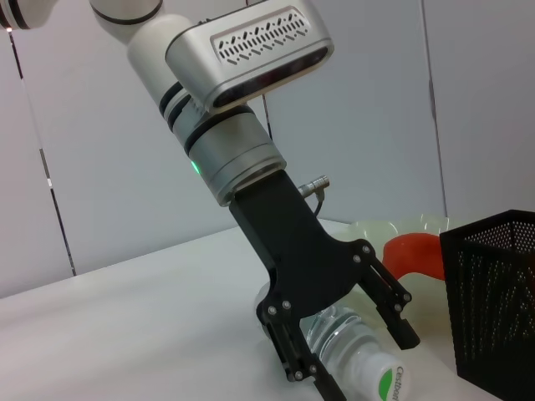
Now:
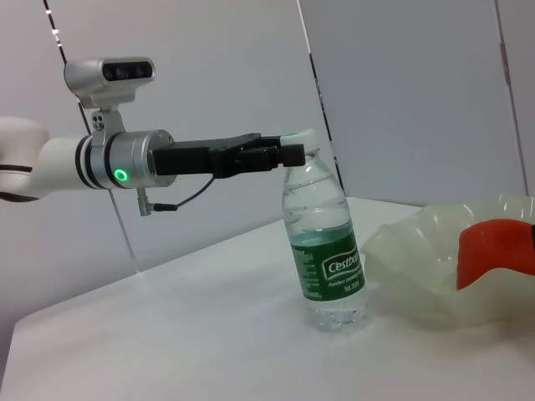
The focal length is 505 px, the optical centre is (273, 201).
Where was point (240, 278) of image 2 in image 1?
[180, 282]
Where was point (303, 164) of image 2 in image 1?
moved
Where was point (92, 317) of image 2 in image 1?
[26, 315]
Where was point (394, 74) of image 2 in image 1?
[336, 101]
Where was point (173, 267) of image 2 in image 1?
[112, 271]
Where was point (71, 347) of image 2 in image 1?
[4, 342]
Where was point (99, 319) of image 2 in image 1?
[33, 317]
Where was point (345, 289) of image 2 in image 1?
hidden
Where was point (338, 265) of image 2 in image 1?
hidden
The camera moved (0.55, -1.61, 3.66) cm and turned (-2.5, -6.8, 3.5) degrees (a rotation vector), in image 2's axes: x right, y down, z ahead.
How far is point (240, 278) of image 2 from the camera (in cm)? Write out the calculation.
Same point in image 1: (180, 282)
Lens distortion: small
Corrected for the turn = (180, 282) rotated by (2.5, 6.8, -3.5) degrees = (246, 262)
Parallax in y = 262 − 278 = -16 px
Pixels from centre = 262 − 201 = 61 px
Depth = (focal length × move down − pixels from centre × move ahead) ÷ parallax = (505 × (-1.61) − 61 × 3.66) ÷ (-16) = (-813.05 − 223.26) ÷ (-16) = -1036.31 ÷ (-16) = 64.8 cm
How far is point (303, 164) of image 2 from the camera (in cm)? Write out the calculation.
Same point in image 1: it moved, so can't triangulate
Depth ≈ 43.3 cm
